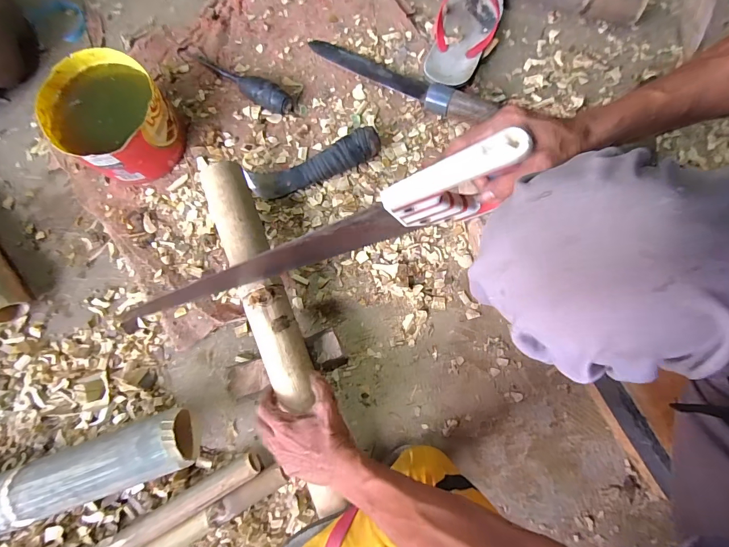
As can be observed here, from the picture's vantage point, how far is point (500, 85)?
56.8 centimetres

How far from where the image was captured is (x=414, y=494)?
30.2cm

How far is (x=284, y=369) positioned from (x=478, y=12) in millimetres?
609

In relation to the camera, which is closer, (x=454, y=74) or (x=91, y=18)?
(x=454, y=74)

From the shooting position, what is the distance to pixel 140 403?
0.491 m

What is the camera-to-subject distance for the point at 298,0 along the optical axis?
1.935ft

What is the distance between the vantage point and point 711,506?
266 mm

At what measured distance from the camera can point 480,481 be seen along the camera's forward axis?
49.4 cm

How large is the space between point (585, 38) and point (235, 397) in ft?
2.454

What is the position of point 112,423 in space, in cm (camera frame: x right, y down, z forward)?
(-33.5, 20.0, 48.8)

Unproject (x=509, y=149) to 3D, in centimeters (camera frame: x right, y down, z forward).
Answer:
(11.2, -9.6, 28.3)

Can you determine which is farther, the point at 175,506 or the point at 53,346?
the point at 53,346

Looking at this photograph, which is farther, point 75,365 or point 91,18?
point 91,18

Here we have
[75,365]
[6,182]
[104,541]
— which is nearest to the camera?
[104,541]

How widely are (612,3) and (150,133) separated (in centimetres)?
67.9

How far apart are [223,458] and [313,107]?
519 mm

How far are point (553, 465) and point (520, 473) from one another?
4.6 cm

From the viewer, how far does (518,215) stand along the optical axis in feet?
0.566

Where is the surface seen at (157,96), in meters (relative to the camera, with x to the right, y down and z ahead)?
(-0.275, -0.234, 0.486)

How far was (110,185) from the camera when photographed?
1.792 ft

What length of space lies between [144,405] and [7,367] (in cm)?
20.5

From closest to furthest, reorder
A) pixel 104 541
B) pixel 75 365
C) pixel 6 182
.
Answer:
pixel 104 541
pixel 75 365
pixel 6 182

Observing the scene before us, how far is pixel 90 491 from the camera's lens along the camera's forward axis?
40.1cm
